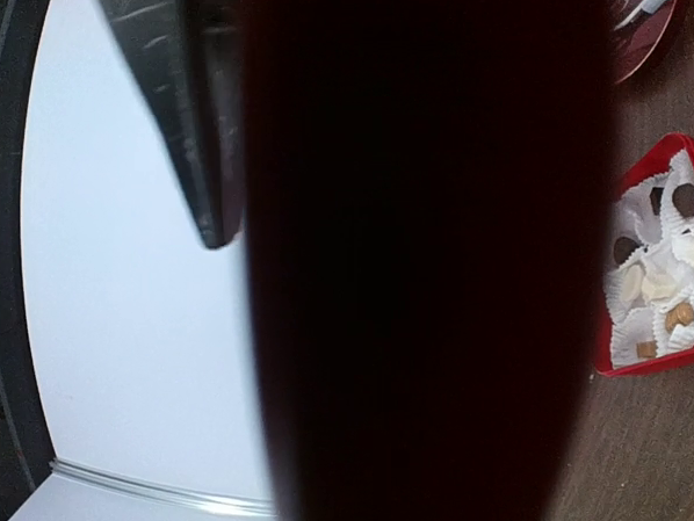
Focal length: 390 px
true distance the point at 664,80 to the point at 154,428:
936 mm.
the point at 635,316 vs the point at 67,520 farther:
The point at 67,520.
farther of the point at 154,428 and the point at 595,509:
The point at 154,428.
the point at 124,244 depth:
585 mm.
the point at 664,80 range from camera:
292 mm.
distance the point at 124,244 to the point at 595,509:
783 mm.
